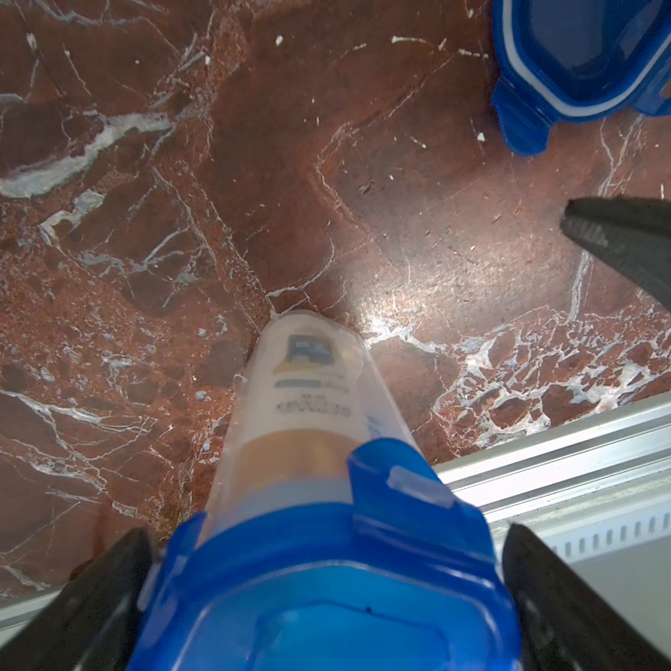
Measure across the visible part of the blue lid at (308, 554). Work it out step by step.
Actual size: about 6.7 cm
Opposite edges: (166, 554), (494, 554)
Apparent size = 494 - 166 = 328 px
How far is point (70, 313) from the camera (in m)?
0.195
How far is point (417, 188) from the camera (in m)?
0.183
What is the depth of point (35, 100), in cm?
15.8
